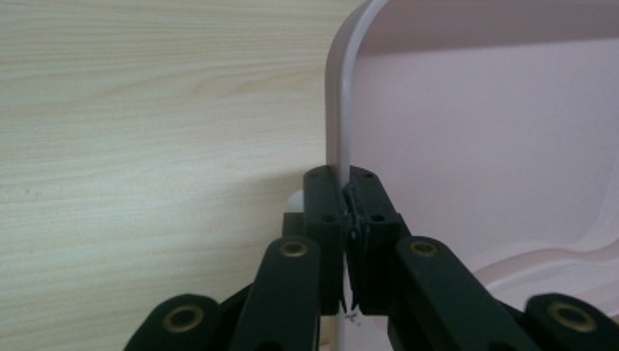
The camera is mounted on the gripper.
How far away does the spot at pixel [196, 262] sit from the point where this was shot? -> ~24.8 cm.
How far away does the spot at pixel [353, 178] sit from the point where this was shot? -> ~10.9 cm.
How far away does the spot at pixel [82, 104] sit from the point where this was shot? -> ~24.2 cm.
How far away does the spot at pixel [11, 188] sit from the point where this was shot? -> ~22.3 cm.
How far away does the spot at pixel [14, 24] sit from the point where this was shot? -> ~23.7 cm.
